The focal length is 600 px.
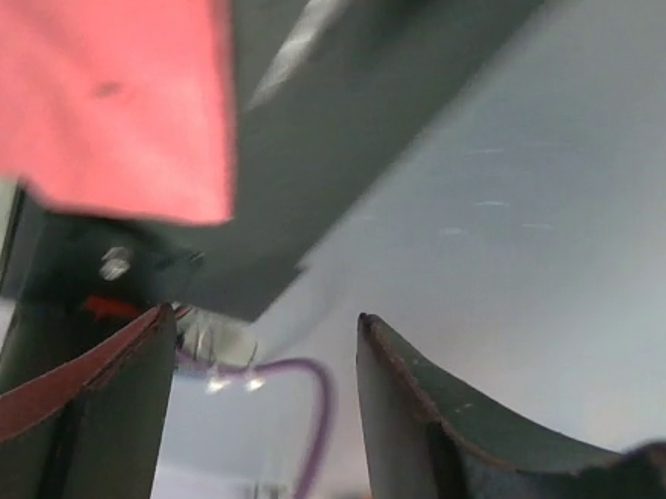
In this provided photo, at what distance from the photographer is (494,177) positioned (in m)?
0.222

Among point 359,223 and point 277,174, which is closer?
point 277,174

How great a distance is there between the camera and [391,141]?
209mm

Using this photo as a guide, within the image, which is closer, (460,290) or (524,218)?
(524,218)

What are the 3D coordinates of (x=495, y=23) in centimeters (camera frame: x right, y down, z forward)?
(4.5, -6.3, 17.1)

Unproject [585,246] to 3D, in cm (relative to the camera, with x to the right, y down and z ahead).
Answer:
(10.4, -0.1, 25.5)

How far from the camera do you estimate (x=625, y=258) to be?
262 mm

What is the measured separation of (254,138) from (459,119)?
7.0 cm

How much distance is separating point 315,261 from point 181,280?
0.067 m

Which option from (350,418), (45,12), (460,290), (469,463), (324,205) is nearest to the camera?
(469,463)

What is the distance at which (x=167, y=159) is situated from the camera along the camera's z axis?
0.698 ft

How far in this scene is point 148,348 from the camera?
0.122 meters

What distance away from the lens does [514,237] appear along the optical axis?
25.0 cm

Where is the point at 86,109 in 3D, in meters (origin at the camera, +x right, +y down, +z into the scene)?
(-0.084, -0.048, 0.198)

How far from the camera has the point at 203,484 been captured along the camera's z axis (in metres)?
0.597

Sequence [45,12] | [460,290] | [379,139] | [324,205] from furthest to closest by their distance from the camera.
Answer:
1. [460,290]
2. [324,205]
3. [379,139]
4. [45,12]

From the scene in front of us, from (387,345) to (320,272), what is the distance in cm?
16.1

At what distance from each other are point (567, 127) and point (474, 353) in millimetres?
168

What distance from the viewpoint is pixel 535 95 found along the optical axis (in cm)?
19.2

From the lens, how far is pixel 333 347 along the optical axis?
0.342 m

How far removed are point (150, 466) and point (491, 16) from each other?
14.6 centimetres

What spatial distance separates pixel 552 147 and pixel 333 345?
17.5 centimetres

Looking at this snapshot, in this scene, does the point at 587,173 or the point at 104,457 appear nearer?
the point at 104,457
